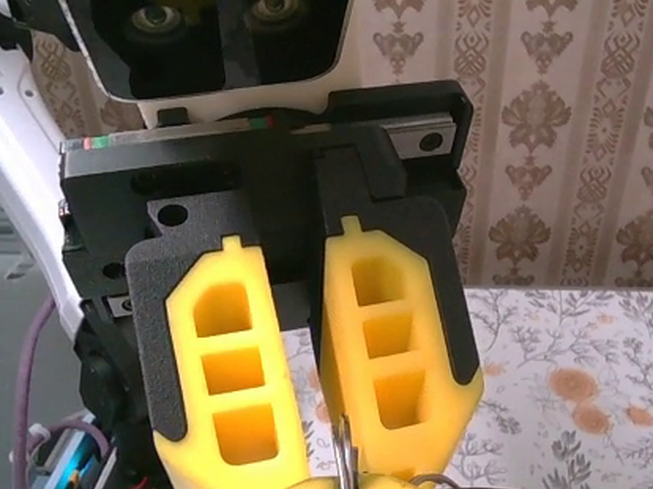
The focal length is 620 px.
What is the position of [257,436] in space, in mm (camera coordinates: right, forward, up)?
(-13, 115, -36)

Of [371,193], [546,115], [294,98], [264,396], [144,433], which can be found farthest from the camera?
[546,115]

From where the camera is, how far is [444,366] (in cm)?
11.7

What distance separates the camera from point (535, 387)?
0.51 m

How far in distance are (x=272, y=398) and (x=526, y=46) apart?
0.57 meters

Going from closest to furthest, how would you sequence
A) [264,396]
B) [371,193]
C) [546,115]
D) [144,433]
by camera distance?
[264,396] < [371,193] < [144,433] < [546,115]

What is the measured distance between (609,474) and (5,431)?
46.2 centimetres

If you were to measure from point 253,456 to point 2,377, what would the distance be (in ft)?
1.68

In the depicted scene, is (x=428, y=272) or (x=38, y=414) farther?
(x=38, y=414)

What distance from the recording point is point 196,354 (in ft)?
0.37

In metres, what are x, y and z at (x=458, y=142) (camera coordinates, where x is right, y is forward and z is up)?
(0.034, 0.158, 0.026)

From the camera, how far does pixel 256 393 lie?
11.0 cm

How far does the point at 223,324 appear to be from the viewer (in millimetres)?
125

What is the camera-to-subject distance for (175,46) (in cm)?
10.5

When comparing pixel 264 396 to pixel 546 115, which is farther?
pixel 546 115

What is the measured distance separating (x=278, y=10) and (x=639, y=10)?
583 millimetres

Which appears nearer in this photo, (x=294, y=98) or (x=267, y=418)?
(x=267, y=418)

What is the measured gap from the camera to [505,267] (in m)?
0.71

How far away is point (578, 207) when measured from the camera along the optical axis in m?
0.67

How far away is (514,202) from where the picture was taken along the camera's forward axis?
2.215 feet

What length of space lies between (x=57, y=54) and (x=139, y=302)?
1.972ft

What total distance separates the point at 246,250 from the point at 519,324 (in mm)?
506

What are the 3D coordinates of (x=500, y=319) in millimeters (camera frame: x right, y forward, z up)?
(169, 590, -73)
